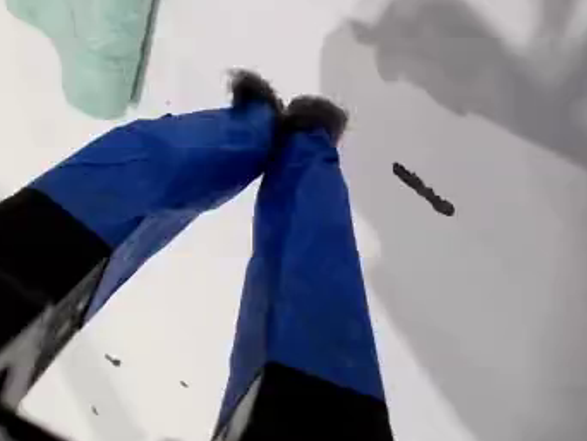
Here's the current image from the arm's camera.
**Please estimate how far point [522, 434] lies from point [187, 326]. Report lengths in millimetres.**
122 mm

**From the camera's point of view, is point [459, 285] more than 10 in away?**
No

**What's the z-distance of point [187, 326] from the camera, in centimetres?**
27.1 cm

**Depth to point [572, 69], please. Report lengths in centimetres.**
15.5 cm

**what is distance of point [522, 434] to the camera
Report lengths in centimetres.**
18.3 cm

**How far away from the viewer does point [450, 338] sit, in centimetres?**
19.1 cm

